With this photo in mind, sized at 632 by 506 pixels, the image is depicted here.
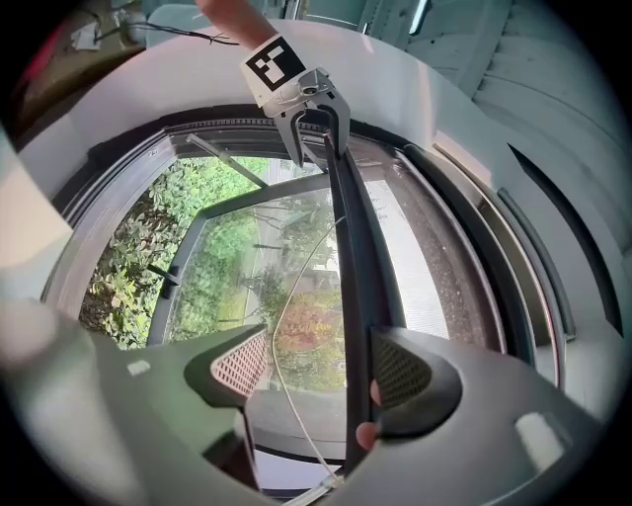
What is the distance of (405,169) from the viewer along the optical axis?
350mm

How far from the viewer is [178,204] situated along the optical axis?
0.540 metres

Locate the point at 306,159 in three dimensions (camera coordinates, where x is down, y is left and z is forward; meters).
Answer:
(-0.300, 0.022, 0.441)

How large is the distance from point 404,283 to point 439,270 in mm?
74

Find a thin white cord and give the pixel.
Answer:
(274, 352)

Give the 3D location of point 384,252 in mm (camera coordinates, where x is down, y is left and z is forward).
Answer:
(0, -56, 111)

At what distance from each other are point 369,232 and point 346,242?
2.2 cm

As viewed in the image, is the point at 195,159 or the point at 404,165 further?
the point at 195,159

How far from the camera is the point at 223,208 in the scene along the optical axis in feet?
1.812

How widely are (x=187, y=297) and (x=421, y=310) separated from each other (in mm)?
619

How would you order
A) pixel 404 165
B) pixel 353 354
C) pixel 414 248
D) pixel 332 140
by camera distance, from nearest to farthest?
pixel 353 354, pixel 332 140, pixel 414 248, pixel 404 165

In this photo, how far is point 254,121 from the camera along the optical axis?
30.1cm

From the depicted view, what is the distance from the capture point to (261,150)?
0.406 meters

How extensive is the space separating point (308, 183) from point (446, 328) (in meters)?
0.529

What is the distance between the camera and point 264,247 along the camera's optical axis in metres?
0.408

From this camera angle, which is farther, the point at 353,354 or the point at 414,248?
the point at 414,248

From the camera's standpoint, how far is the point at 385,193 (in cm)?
40.8

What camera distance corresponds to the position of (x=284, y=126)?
0.608ft

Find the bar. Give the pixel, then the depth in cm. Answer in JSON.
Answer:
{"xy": [355, 258], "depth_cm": 11.2}
